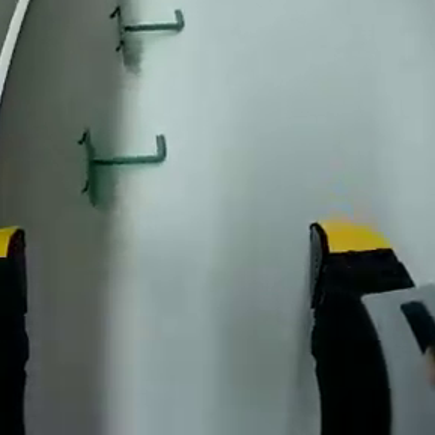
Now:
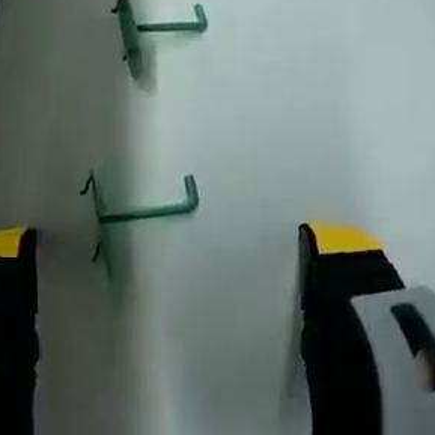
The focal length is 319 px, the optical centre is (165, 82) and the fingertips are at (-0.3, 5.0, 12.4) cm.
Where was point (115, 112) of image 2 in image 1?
[109, 88]
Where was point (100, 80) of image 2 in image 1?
[98, 65]
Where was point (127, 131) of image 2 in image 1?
[116, 102]
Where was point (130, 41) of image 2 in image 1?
[121, 38]
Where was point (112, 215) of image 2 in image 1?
[100, 160]
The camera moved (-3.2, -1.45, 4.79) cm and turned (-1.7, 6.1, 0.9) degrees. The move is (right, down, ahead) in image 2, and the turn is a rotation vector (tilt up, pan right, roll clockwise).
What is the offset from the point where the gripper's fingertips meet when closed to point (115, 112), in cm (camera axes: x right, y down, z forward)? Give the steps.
In image 1: (109, 88)
Lens distortion: small
Without the rotation = (109, 88) rotated by (1.7, -6.1, -0.9) degrees = (73, 80)
Parallax in x = 73 - 115 = -42 px
Pixels from centre = 73 - 165 = -92 px
Depth = (focal length * move right - pixels from centre * move ahead) / parallax = (319 * (-3.2) - (-92) * 4.79) / (-42) = (-1020.8 - (-440.68)) / (-42) = -580.12 / (-42) = 13.8 cm
Right of the camera = (x - centre x) * depth / focal length = (115 - 165) * 13.8 / 319 = -2.2 cm
Down from the camera = (y - centre y) * depth / focal length = (112 - 82) * 13.8 / 319 = 1.3 cm
From the fingertips = (right, down, depth) - fingertips = (-2.2, 1.3, 13.8) - (-0.3, 5.0, 12.4) = (-1.9, -3.7, 1.4) cm
If I closed now, would that point be between the fingertips? no
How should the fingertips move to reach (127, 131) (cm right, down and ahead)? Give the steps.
In image 1: (116, 102)
Lens distortion: small
Without the rotation = (116, 102) rotated by (1.7, -6.1, -0.9) degrees = (81, 94)
Parallax in x = 81 - 127 = -46 px
Pixels from centre = 81 - 165 = -84 px
Depth = (focal length * move right - pixels from centre * move ahead) / parallax = (319 * (-3.2) - (-84) * 4.79) / (-46) = (-1020.8 - (-402.36)) / (-46) = -618.44 / (-46) = 13.4 cm
Right of the camera = (x - centre x) * depth / focal length = (127 - 165) * 13.4 / 319 = -1.6 cm
Down from the camera = (y - centre y) * depth / focal length = (131 - 82) * 13.4 / 319 = 2.1 cm
From the fingertips = (right, down, depth) - fingertips = (-1.6, 2.1, 13.4) - (-0.3, 5.0, 12.4) = (-1.3, -2.9, 1.0) cm
If I closed now, would that point be between the fingertips? no
